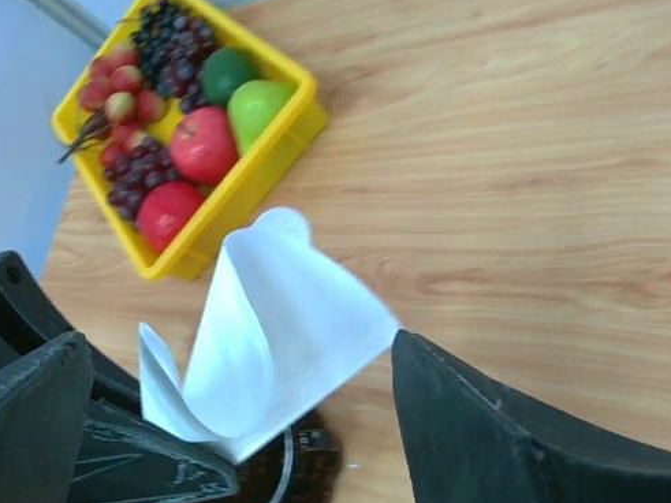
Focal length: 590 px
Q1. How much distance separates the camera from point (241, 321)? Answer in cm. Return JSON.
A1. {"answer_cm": 17.5}

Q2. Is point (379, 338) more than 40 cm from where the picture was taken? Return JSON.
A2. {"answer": false}

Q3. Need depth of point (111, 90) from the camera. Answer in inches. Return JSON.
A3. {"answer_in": 27.6}

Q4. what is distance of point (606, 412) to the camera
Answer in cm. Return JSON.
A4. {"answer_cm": 38.4}

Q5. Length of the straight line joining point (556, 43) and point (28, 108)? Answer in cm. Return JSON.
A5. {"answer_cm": 67.7}

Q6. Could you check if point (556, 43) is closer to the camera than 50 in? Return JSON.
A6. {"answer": true}

